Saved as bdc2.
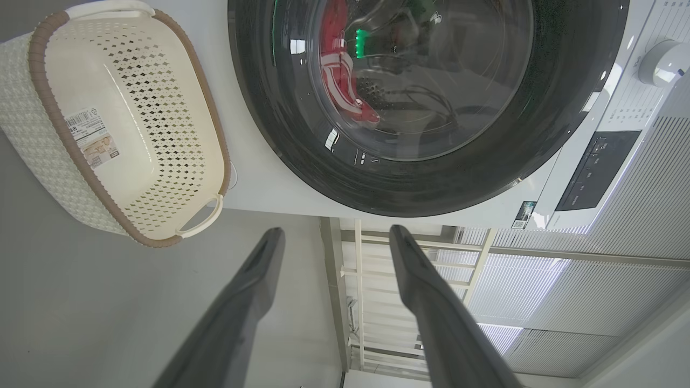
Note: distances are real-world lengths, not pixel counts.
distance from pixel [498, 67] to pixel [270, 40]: 32cm.
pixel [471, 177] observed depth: 41cm.
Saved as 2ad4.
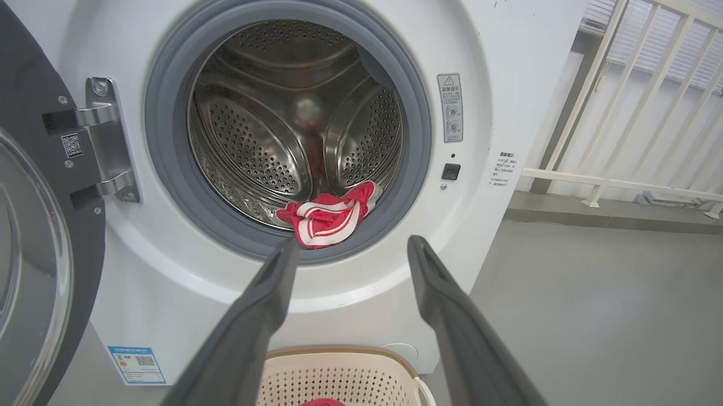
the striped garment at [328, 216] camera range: 45cm.
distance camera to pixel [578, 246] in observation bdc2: 173cm.
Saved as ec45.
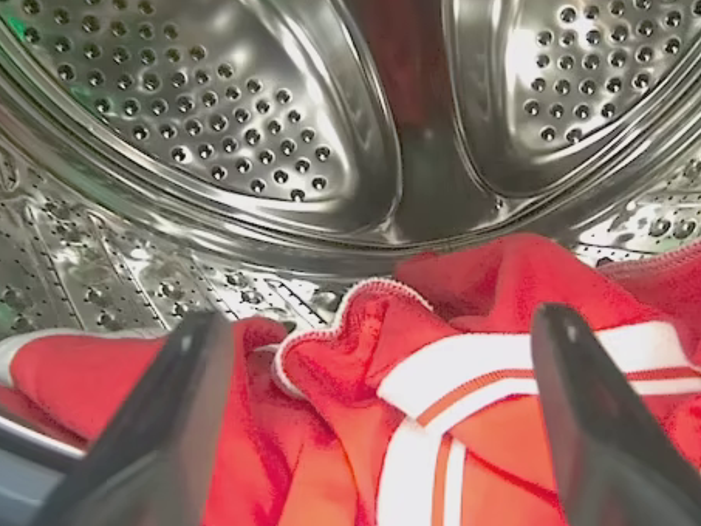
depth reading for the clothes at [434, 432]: 20cm.
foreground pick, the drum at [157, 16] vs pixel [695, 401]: Pixel [695, 401].
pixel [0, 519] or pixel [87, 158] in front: Pixel [0, 519].
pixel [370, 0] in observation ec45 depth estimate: 42cm.
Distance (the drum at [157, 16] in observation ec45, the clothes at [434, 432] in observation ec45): 34cm.
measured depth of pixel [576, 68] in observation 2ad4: 133cm.
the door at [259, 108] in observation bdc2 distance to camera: 40cm.
